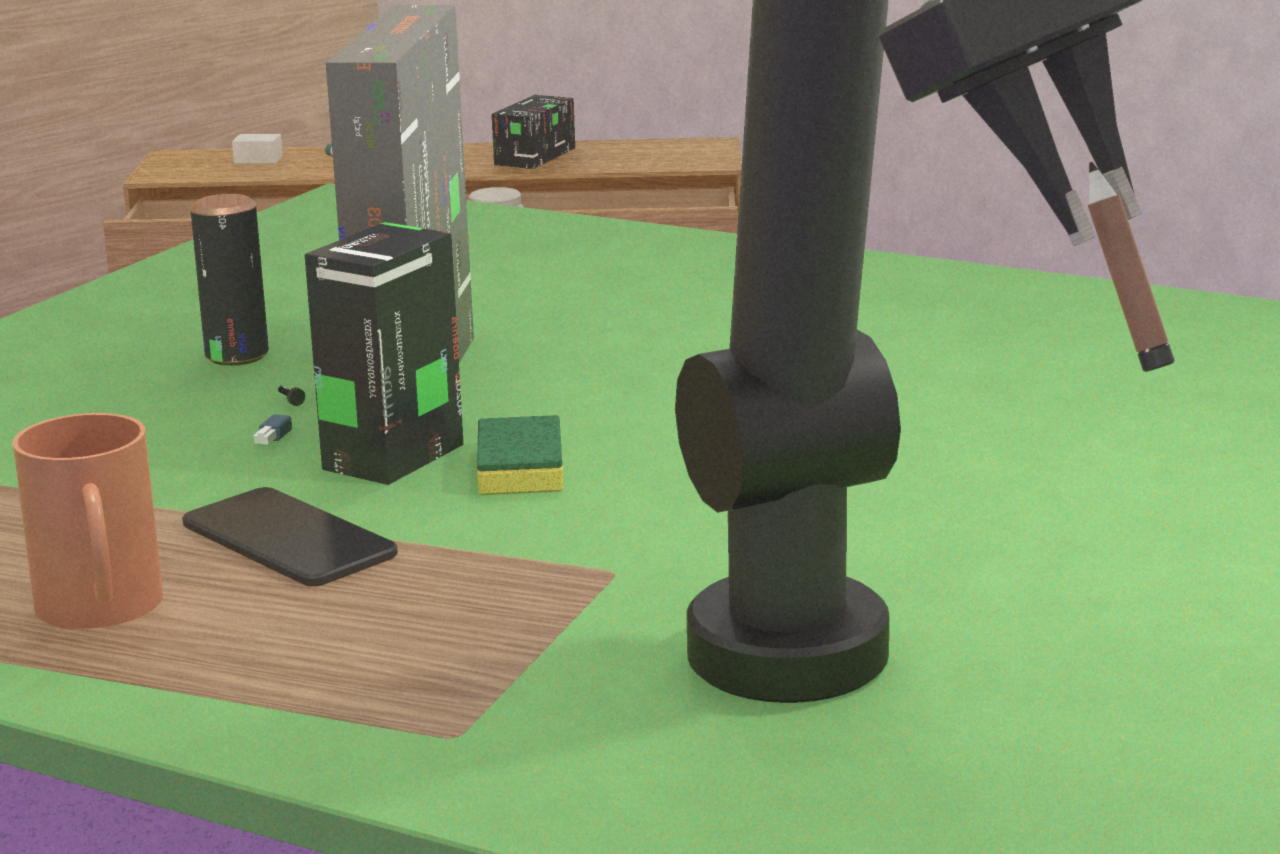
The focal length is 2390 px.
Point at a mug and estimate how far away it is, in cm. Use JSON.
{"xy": [88, 520], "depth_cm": 145.1}
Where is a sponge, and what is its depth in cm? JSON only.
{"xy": [519, 455], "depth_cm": 169.7}
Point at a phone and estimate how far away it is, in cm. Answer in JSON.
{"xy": [290, 536], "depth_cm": 161.3}
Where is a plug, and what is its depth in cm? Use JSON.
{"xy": [273, 429], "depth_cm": 180.1}
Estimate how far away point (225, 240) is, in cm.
192.9
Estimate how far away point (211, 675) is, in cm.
143.9
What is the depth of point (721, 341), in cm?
199.3
